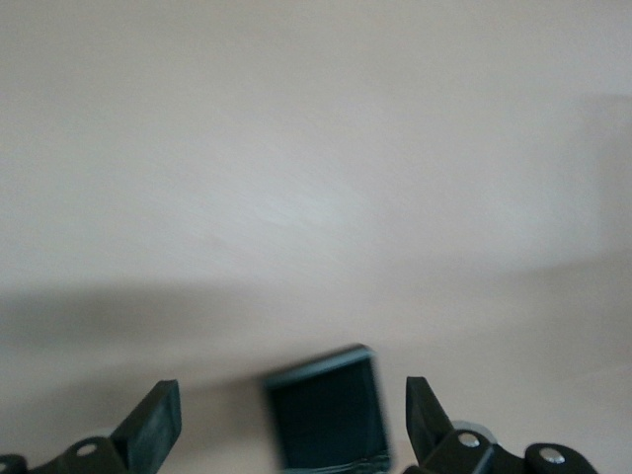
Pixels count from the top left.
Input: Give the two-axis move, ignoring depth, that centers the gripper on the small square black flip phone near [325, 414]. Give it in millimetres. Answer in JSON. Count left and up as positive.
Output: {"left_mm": -14, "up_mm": -54}
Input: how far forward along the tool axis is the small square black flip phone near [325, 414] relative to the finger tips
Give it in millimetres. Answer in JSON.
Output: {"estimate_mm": 73}
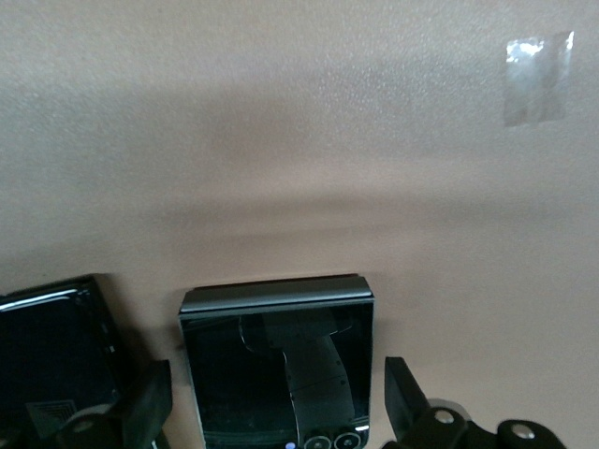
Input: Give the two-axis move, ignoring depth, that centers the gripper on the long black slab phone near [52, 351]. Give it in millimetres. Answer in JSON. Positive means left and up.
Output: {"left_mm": 83, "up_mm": 19}
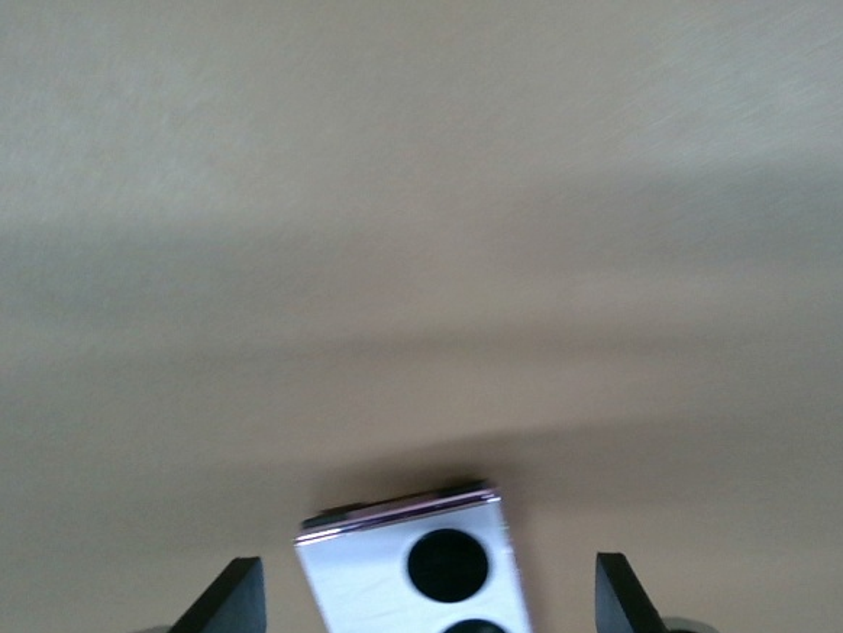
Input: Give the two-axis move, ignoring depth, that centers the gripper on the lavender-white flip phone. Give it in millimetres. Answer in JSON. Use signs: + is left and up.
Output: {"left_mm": 7, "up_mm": -28}
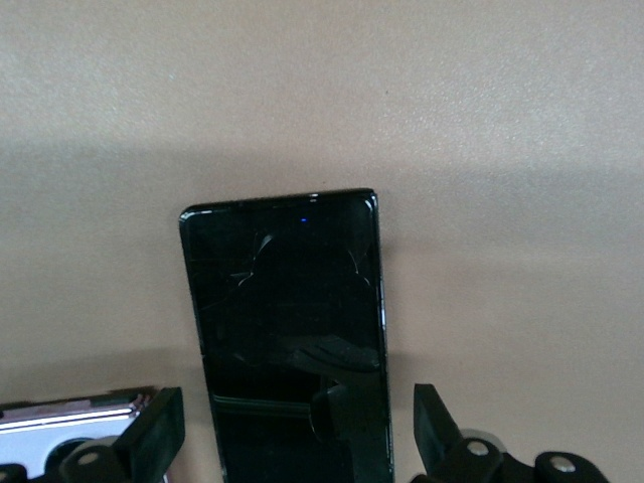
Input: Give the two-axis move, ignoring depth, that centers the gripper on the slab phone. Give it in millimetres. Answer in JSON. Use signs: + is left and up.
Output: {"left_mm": 2, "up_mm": -16}
